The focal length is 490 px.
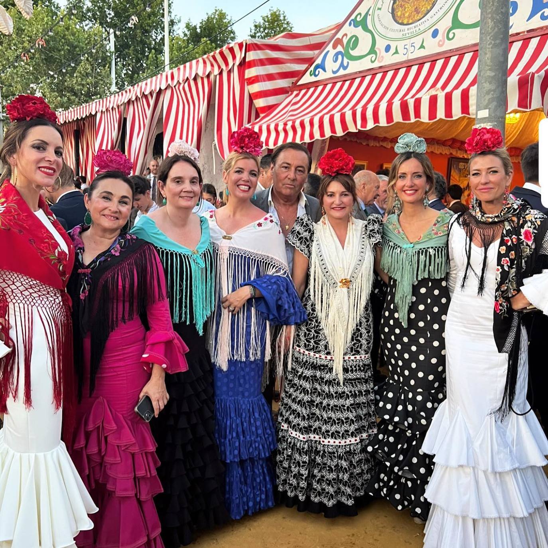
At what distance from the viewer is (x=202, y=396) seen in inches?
108

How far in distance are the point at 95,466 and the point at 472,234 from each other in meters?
2.24

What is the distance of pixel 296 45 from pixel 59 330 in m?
7.22

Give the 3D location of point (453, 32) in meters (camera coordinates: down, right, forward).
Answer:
(-2.92, 2.16, 5.97)

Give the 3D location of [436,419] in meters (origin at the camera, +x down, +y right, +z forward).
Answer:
(0.80, 0.89, 2.72)

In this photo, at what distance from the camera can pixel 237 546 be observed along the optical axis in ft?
9.04

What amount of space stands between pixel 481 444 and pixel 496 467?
0.12m

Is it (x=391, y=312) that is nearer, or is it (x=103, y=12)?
(x=391, y=312)

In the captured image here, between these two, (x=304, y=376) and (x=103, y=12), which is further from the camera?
(x=103, y=12)

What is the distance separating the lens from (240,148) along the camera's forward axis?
3.04 metres

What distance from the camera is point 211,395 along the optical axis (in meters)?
2.87

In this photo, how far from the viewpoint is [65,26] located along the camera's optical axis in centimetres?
2572

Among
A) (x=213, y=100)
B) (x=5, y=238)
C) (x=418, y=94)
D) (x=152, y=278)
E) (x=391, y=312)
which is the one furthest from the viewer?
(x=213, y=100)

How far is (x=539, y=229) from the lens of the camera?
8.11 feet

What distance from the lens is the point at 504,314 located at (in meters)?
2.48

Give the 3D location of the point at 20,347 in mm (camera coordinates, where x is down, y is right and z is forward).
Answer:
(302, -1039, 2031)

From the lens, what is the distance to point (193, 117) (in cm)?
855

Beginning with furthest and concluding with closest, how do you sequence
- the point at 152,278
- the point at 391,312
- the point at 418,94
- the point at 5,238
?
the point at 418,94
the point at 391,312
the point at 152,278
the point at 5,238

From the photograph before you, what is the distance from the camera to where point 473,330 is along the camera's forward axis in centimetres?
259

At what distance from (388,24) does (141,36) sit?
30.8 m

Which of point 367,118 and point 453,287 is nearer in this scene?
point 453,287

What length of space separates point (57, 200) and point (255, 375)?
2157 millimetres

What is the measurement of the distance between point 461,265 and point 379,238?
0.56 m
